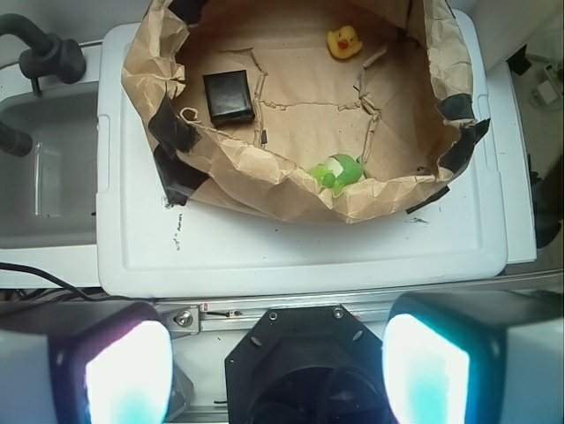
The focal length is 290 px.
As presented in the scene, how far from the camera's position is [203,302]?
0.934 ft

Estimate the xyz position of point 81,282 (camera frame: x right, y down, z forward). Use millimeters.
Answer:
(-192, 68, 289)

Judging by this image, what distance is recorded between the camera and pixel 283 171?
7.20 inches

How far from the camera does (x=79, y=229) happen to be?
29.4cm

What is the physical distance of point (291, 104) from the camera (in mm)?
296

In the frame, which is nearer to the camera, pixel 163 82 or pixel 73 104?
pixel 163 82

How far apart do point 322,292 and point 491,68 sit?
0.968 feet

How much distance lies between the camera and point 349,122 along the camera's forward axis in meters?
0.293

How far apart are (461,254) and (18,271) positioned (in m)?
0.463

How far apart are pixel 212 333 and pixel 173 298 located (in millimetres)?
52

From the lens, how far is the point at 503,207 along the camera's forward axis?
0.284 metres

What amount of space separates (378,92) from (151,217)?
0.264 m

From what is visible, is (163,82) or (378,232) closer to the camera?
(163,82)

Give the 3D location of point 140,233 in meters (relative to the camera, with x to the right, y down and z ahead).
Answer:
(-0.128, 0.017, 0.289)

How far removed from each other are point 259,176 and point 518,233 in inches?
11.26

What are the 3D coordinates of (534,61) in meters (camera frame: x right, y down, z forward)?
(0.305, -0.177, 0.292)

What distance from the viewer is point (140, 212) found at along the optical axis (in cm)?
29.1

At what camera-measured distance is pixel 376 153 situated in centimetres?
29.0

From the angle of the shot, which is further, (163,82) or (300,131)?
(300,131)

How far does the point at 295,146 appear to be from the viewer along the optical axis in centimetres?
29.3

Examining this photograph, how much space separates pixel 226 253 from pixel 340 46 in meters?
0.236
